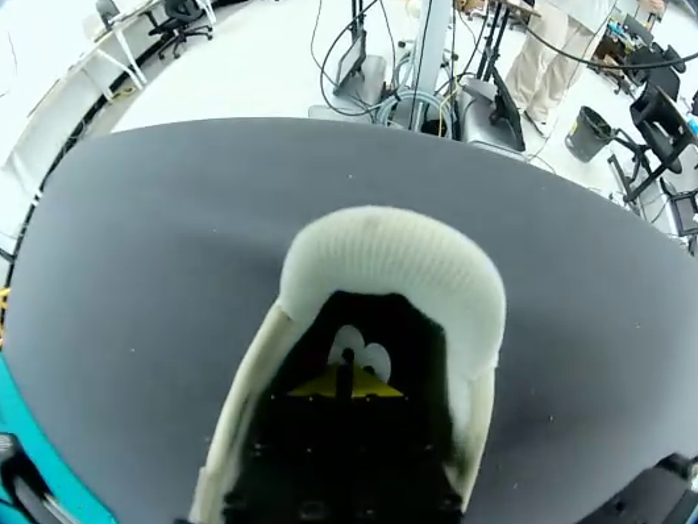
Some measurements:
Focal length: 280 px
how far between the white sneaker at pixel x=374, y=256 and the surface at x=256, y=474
6.3 cm.
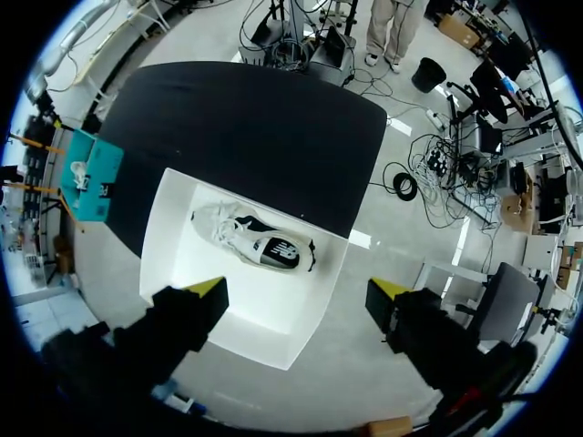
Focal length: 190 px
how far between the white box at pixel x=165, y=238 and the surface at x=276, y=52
135.8 cm.
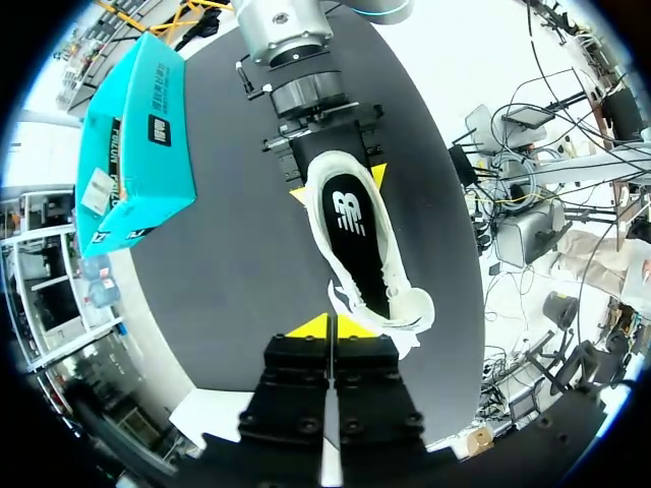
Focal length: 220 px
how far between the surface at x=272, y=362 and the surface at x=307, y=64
40.2 cm.
